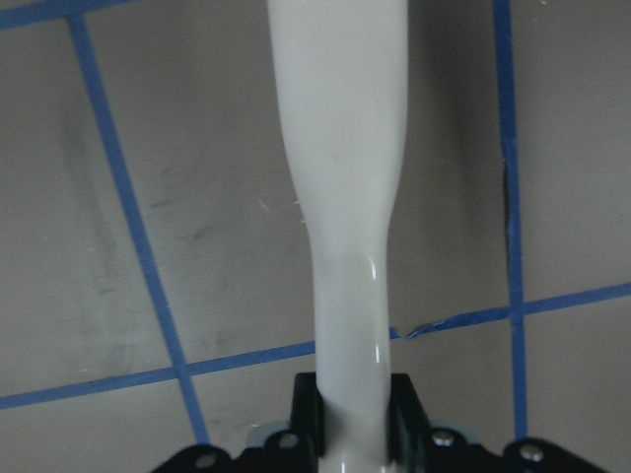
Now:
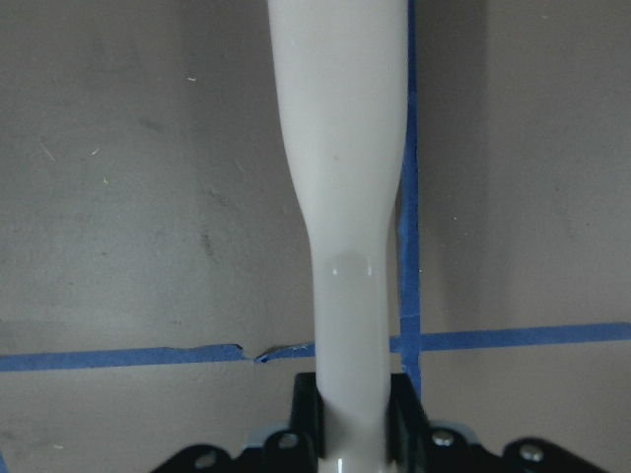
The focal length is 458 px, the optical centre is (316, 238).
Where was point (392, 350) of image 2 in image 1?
[504, 316]
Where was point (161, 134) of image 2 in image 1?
hidden
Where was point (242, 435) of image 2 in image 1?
hidden
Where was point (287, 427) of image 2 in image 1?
on the gripper
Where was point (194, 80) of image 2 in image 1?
hidden
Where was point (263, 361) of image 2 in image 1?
[414, 337]
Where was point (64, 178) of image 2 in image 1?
[271, 222]
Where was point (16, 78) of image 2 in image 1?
[240, 156]
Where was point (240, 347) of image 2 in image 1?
[394, 328]
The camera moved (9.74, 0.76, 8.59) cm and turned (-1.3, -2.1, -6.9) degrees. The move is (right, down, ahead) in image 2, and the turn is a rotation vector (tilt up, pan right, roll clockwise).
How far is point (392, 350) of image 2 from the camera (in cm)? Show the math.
Match in image 1: (504, 316)
Lens distortion: small
With the camera's turn undone = (504, 316) rotated by (1.3, 2.1, 6.9) degrees = (513, 330)
Parallax in x = 513 - 392 = 121 px
Pixels from centre = 513 - 316 = 197 px
Depth = (focal length · move right - pixels from centre · move ahead) / parallax = (458 · 9.74 - 197 · 8.59) / 121 = (4460.92 - 1692.23) / 121 = 2768.69 / 121 = 22.9 cm
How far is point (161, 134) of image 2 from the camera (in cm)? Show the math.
Match in image 1: hidden, so can't triangulate
Depth by eye ≈ 19.7 cm
